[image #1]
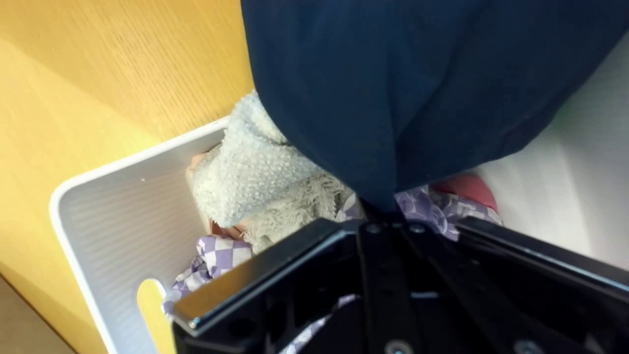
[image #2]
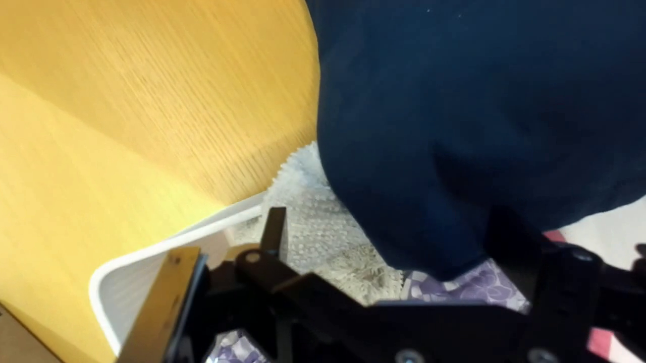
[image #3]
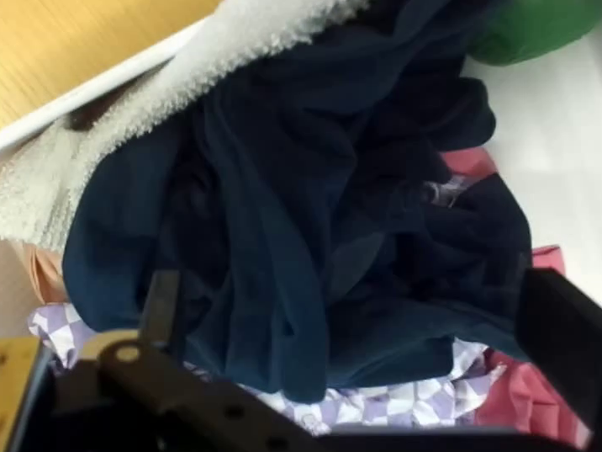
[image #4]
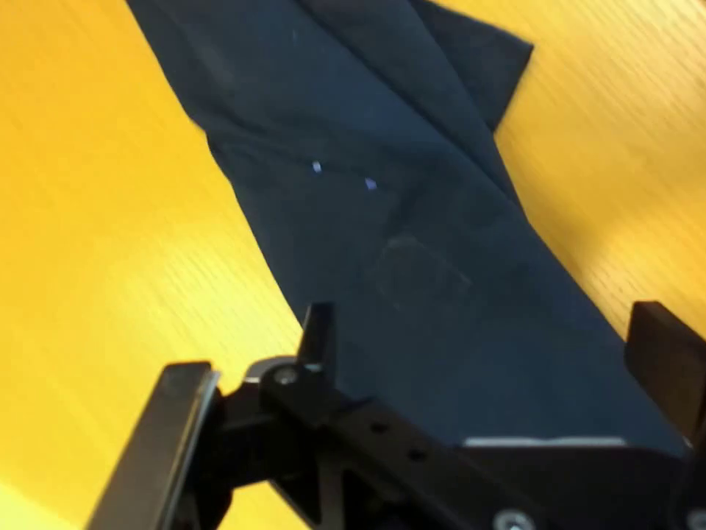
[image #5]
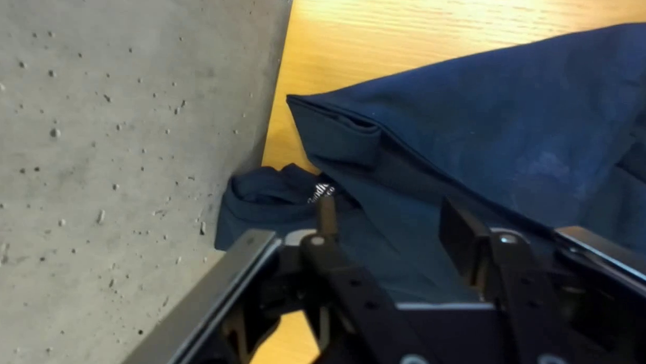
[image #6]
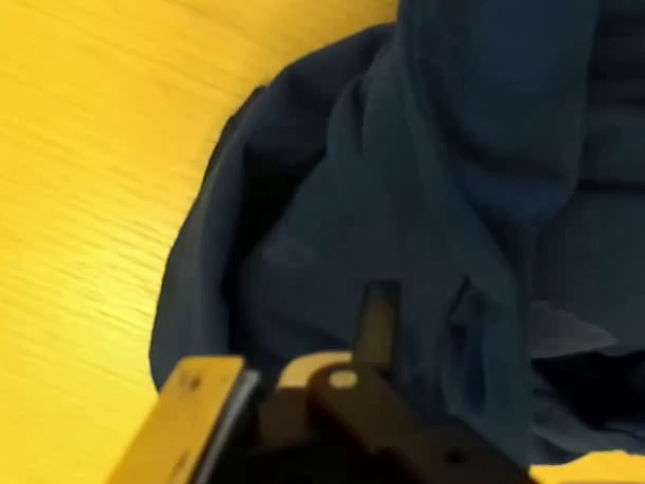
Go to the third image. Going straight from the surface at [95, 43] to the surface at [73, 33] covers 14 millimetres.
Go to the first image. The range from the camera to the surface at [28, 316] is 471 millimetres.
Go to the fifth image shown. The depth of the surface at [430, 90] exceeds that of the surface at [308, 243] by 122 millimetres.
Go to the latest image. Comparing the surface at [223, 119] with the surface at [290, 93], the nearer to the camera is the surface at [290, 93].
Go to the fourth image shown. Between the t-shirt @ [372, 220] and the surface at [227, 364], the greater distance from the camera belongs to the surface at [227, 364].
